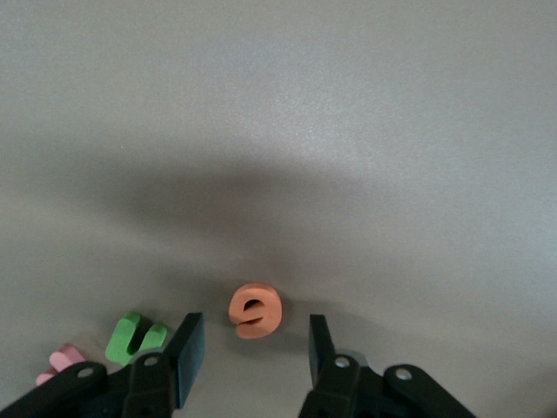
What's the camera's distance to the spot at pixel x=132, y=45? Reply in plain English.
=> Around 15 cm.
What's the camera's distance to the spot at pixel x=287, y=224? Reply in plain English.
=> Around 16 cm.
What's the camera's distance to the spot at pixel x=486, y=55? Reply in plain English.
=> Around 15 cm.
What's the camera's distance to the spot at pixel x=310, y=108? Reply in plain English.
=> Around 15 cm.
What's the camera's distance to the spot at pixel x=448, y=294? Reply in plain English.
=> Around 17 cm.
